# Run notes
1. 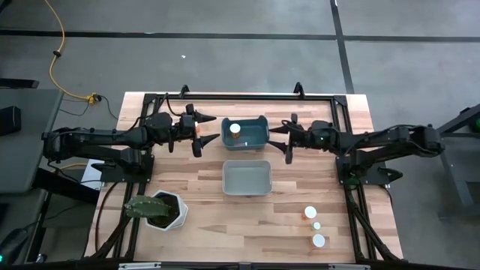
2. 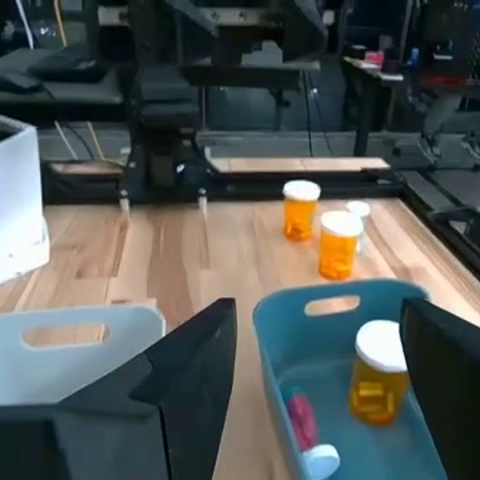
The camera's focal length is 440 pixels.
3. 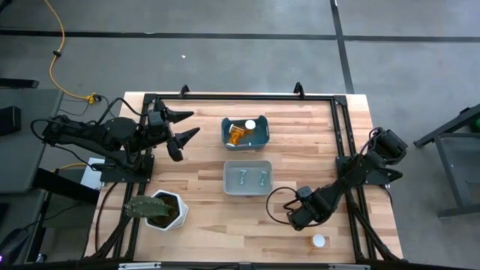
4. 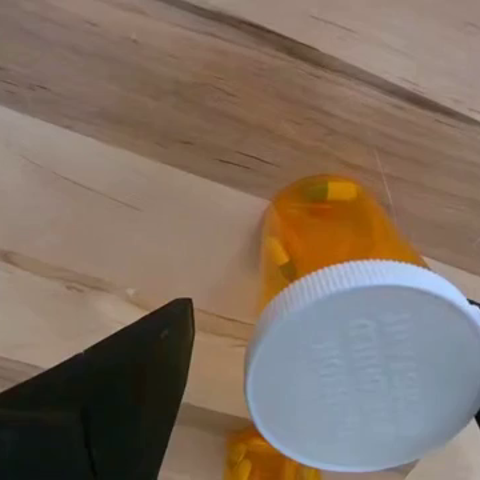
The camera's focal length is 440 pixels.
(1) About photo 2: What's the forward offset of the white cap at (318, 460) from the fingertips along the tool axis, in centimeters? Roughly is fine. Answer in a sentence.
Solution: The forward offset of the white cap at (318, 460) from the gripper's fingertips along the gripper's pointing direction is 7cm.
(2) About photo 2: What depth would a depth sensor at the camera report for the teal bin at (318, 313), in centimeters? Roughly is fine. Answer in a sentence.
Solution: In camera coordinates, the teal bin at (318, 313) has a depth of 35cm.
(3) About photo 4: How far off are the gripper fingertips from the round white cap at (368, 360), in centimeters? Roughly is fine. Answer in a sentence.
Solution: Measured from the fingertips, the round white cap at (368, 360) is 3cm away.
